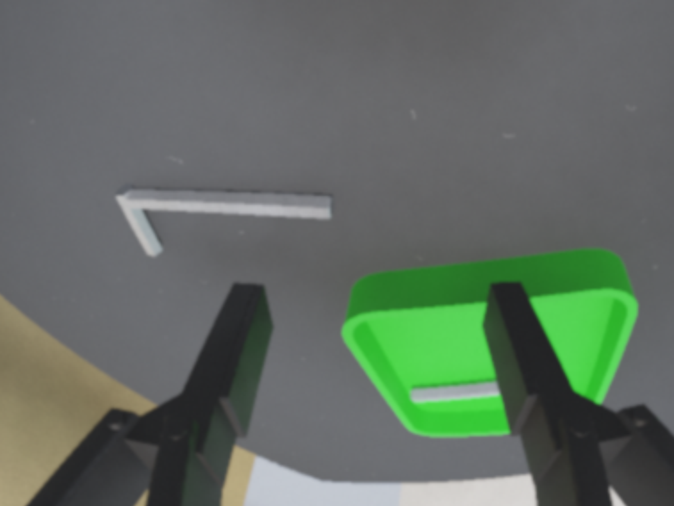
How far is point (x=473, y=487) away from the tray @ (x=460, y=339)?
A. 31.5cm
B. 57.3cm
B
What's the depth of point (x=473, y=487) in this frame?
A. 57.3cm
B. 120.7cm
A
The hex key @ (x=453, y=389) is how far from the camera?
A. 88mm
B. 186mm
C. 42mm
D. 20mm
B
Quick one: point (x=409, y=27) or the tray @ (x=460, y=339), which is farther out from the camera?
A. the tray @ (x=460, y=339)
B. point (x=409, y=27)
A
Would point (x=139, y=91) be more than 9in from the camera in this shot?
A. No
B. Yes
A
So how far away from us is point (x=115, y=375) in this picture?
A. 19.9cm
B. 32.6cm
B
